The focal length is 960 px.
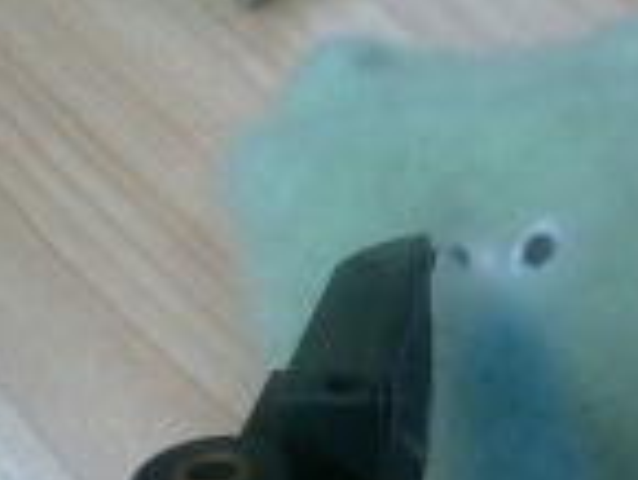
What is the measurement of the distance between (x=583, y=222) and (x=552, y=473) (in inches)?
1.03

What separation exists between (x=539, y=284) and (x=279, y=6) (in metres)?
0.09

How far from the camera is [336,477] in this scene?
0.07 metres

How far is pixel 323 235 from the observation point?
112 mm

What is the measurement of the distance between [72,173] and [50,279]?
1.8 cm

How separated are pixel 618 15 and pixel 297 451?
11.2 centimetres

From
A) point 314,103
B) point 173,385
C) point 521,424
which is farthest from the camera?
point 173,385

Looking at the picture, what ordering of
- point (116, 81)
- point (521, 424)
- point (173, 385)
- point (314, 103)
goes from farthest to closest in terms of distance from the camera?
point (116, 81), point (173, 385), point (314, 103), point (521, 424)

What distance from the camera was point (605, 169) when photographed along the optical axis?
0.10 m

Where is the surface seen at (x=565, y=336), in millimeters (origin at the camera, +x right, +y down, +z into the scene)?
(25, 10, 95)

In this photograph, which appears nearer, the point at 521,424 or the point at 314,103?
the point at 521,424

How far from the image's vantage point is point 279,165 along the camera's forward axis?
0.390 ft

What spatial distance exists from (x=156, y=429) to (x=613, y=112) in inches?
3.19

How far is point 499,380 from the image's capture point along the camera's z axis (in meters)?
0.10

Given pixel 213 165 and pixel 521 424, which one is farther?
pixel 213 165

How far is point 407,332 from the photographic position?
79 mm

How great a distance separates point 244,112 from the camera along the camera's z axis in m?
0.16

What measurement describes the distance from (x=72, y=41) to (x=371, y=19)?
0.170ft

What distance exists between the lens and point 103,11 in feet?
0.58

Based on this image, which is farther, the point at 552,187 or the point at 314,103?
the point at 314,103

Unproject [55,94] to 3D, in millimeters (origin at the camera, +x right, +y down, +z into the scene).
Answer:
(-43, -24, 172)

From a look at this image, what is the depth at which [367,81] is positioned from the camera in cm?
12.3

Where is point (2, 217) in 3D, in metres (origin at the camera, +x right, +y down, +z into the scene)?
(-0.049, -0.003, 0.164)
